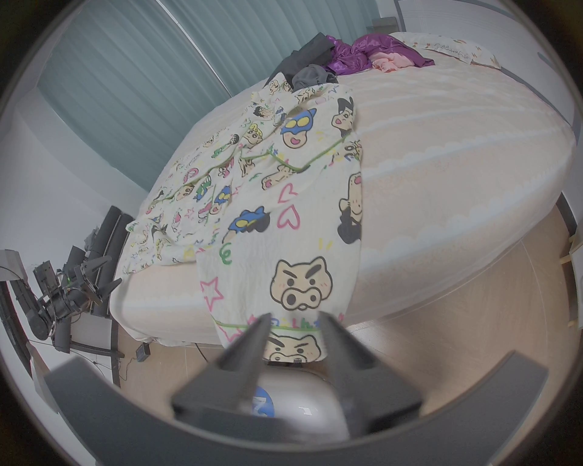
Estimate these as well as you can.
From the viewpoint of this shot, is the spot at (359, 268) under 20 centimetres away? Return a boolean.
True

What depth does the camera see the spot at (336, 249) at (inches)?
4.6 inches.

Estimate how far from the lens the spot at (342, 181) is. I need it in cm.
14.0 centimetres.

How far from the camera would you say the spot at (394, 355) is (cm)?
32.9 centimetres.

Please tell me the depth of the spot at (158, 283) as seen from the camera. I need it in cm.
19.0 centimetres.

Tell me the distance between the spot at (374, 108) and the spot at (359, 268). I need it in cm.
24.1 centimetres.

